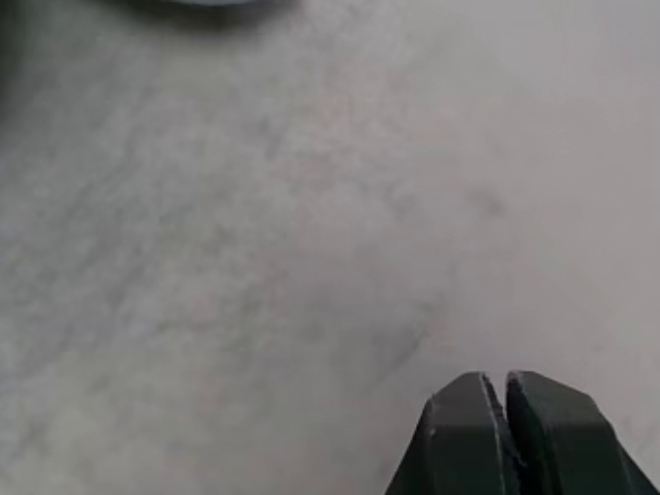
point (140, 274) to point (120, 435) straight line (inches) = 1.2
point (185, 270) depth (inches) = 6.2
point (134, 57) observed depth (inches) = 6.6
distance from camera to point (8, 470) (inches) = 5.3
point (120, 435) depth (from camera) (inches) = 5.6
